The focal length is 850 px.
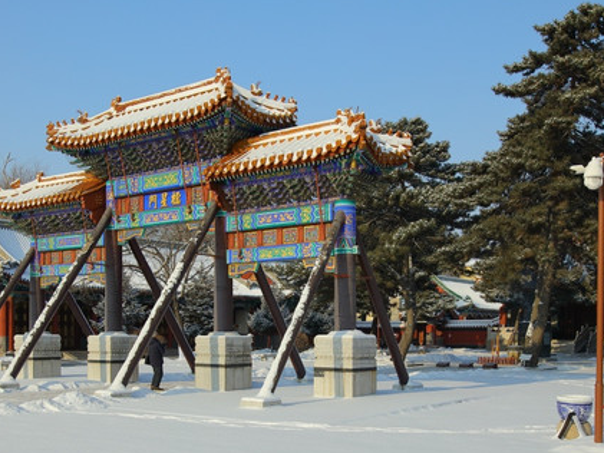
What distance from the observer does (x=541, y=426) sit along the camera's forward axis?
36.6ft

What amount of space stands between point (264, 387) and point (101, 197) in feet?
27.1

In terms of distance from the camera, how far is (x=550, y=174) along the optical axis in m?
28.0

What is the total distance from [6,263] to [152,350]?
68.2 feet

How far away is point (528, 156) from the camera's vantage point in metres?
27.7

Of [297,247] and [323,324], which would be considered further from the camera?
[323,324]

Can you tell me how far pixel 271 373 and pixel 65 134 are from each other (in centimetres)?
853

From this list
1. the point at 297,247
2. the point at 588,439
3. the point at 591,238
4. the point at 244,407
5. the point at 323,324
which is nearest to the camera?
the point at 588,439

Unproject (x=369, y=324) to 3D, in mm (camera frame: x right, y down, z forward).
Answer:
(3930, 5741, 49634)

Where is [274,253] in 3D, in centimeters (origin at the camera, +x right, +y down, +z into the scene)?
(-54, 52, 1661)

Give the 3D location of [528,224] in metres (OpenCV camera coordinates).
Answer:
(7.35, -0.07, 27.67)

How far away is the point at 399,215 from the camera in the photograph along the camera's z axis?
30.8 metres

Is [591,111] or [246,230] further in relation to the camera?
[591,111]

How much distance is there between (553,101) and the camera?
27892 millimetres

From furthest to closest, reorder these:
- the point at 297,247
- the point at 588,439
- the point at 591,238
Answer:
the point at 591,238 > the point at 297,247 > the point at 588,439

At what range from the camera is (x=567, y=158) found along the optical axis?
27684mm

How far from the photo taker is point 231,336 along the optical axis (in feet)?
55.9

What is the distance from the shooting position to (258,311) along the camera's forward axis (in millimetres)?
40583

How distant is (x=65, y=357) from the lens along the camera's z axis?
35.4 metres

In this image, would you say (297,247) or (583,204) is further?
(583,204)

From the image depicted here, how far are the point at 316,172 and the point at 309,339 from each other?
2392cm

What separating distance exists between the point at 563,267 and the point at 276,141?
681 inches

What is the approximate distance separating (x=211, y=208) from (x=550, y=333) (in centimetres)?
2614
